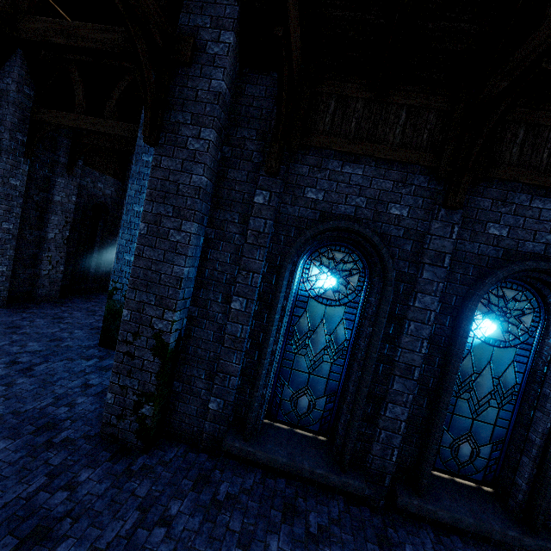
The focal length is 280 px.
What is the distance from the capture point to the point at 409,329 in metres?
4.62

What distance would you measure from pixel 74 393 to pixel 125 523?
349 centimetres

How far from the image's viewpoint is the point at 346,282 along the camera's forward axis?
5.18 m

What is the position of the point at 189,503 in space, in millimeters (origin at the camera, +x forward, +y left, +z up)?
(4164, 1295, -3442)

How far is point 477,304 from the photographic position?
427cm

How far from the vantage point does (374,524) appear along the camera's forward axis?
452cm

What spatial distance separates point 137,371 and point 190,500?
218cm

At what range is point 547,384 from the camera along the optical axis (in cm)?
449

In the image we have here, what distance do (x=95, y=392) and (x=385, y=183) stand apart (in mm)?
7491

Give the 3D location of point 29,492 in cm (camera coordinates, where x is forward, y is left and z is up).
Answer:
(380, 339, -299)

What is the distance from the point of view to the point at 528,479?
446 cm

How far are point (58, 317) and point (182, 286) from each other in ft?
27.6

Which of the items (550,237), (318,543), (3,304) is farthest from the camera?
(3,304)

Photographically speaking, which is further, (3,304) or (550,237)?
(3,304)

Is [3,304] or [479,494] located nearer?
[479,494]

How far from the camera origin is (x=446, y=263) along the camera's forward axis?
450cm

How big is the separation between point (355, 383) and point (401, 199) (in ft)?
10.6

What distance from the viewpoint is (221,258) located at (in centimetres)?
508

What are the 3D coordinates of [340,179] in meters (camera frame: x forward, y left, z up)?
(4.75, -1.12, 1.65)

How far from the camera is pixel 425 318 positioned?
4.57 meters

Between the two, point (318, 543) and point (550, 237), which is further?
point (550, 237)

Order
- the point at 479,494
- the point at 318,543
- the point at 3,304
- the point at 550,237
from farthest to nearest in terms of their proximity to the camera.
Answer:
the point at 3,304, the point at 479,494, the point at 550,237, the point at 318,543

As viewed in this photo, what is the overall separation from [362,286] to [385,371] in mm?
1529
